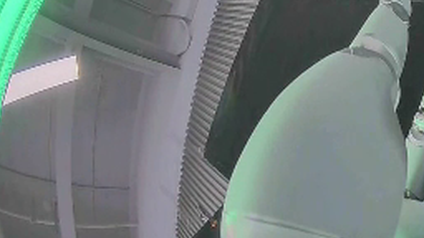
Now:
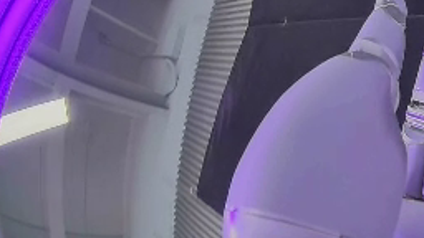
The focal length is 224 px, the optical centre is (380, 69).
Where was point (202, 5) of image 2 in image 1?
out of view
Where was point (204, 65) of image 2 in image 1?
[217, 29]
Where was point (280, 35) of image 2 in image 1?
[294, 6]
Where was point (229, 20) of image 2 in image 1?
out of view
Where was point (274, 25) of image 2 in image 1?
out of view
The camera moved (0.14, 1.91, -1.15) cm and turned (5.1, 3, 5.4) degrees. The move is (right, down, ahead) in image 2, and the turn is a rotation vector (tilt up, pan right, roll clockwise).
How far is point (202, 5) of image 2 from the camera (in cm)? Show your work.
In image 1: out of view, so can't triangulate
Estimated depth ≈ 115.3 cm
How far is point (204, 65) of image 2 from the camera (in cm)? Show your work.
In image 1: (217, 29)
Lens distortion: too large to triangulate
Estimated depth ≈ 102.9 cm
